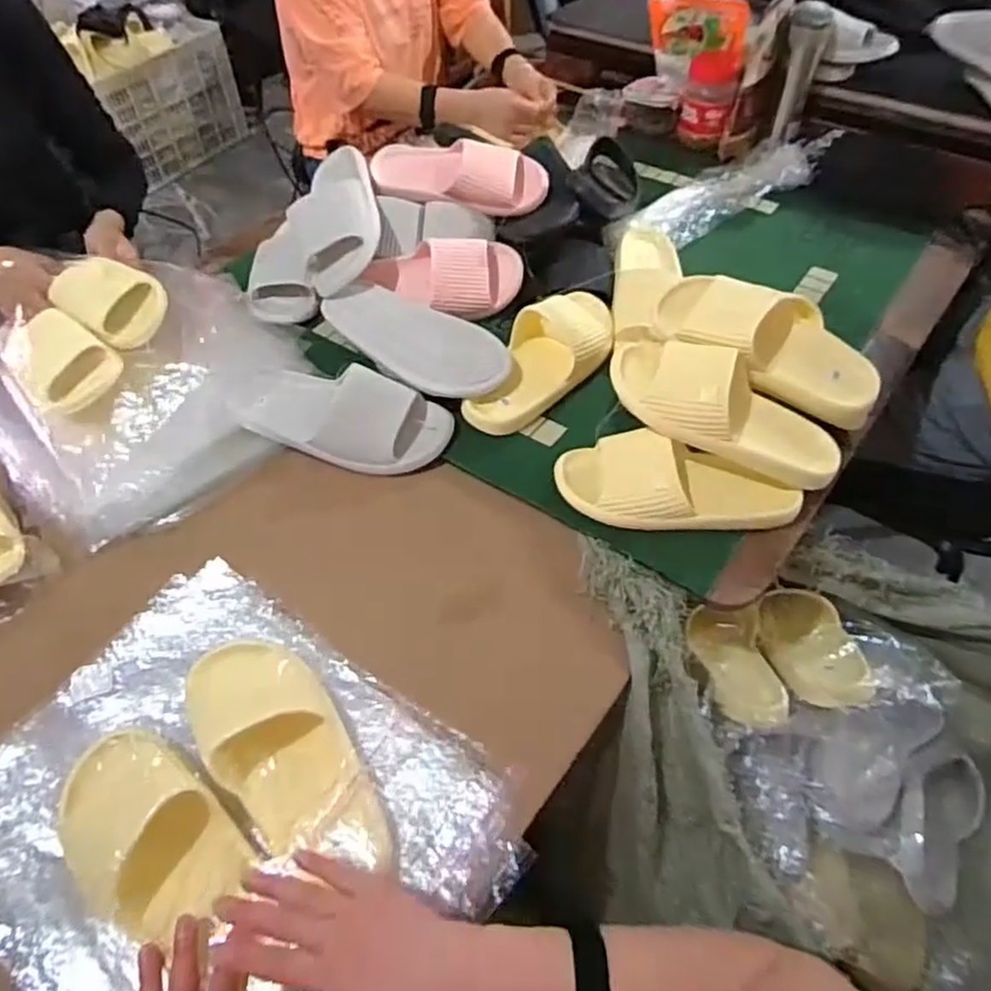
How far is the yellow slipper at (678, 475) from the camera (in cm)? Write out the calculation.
Edge pixels: (558, 491), (802, 491)
True size across the view ≈ 25.8 cm
Size in pixels = 802 − 558 = 244 px
Focal length ≈ 680 px
Distance from the camera = focal length × true size ÷ size in pixels = 680 × 25.8 ÷ 244 = 71.9 cm
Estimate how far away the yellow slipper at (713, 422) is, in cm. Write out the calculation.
Edge pixels: (610, 359), (842, 457)
True size across the view ≈ 26.4 cm
Size in pixels = √((842 − 610)² + (457 − 359)²) = 252 px
Distance from the camera = focal length × true size ÷ size in pixels = 680 × 26.4 ÷ 252 = 71.2 cm
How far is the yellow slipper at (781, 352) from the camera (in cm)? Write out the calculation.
Edge pixels: (673, 285), (876, 400)
True size across the view ≈ 25.8 cm
Size in pixels = √((876 − 673)² + (400 − 285)²) = 233 px
Distance from the camera = focal length × true size ÷ size in pixels = 680 × 25.8 ÷ 233 = 75.3 cm
